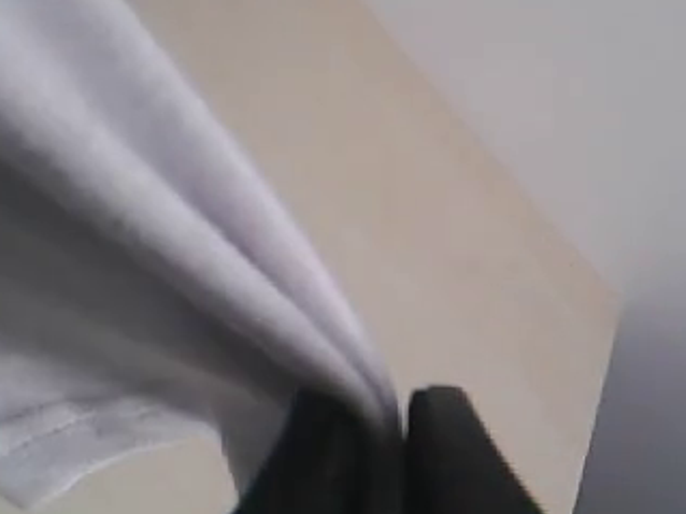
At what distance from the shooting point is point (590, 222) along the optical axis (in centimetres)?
80.9

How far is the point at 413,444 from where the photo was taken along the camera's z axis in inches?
4.04

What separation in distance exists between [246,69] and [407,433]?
1.828 ft

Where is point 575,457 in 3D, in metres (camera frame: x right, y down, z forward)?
(0.164, 0.140, 0.756)

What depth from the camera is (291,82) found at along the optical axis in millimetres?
667

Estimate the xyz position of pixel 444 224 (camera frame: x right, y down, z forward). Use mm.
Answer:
(70, -22, 732)

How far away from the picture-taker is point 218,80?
0.623 metres

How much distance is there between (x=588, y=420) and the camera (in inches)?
30.81

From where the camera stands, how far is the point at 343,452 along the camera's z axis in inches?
3.95

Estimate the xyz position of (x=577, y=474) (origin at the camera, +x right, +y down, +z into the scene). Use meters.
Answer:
(0.164, 0.151, 0.753)

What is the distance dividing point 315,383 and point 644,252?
73.6cm

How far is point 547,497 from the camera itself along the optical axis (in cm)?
72.3

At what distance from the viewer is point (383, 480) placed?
0.101 meters

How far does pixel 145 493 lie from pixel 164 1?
0.278m

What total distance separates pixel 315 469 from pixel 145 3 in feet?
1.779

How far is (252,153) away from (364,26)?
16.5 centimetres

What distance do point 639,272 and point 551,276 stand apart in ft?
0.255

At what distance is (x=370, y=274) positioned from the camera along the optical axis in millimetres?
665
